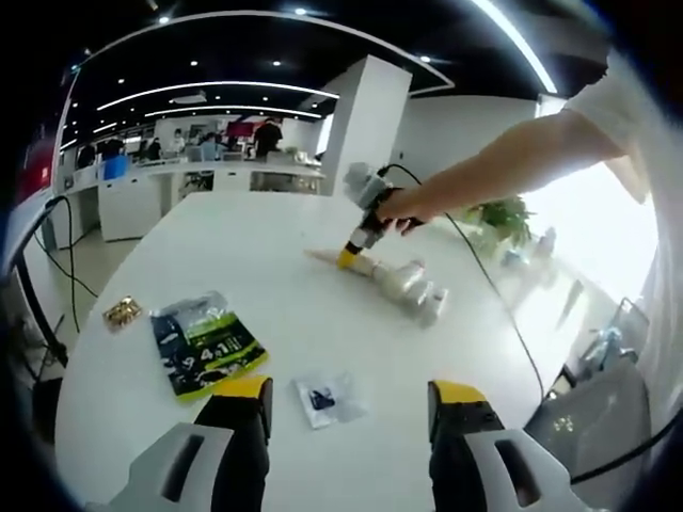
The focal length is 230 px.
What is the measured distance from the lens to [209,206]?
2.127 feet

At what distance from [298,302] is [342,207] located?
703 millimetres

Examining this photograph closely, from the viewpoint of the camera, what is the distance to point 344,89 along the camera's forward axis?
2192 millimetres

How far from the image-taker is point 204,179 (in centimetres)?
306.9

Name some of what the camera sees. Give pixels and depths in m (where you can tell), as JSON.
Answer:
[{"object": "gold wrapper", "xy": [121, 312]}, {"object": "small clear pouch", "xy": [326, 397]}, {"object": "green packet", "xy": [205, 347], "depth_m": 0.210}]

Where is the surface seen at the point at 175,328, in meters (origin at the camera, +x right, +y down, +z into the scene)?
(-0.221, 0.063, 0.215)

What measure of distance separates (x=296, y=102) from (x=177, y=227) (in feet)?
18.423

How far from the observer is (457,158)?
7.686 ft

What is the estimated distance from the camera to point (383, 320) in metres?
0.335

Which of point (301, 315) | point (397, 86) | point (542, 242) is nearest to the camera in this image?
point (301, 315)

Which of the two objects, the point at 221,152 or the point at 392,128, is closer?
the point at 392,128

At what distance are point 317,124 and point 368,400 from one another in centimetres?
600.2

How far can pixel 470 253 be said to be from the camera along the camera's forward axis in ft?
2.665

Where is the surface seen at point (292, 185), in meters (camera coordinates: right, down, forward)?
(-0.837, -1.321, 2.951)

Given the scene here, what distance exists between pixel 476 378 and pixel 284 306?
29.3cm

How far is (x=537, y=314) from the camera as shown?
1.597 ft

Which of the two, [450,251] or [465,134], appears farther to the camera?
[465,134]

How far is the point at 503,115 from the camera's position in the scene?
1661 mm
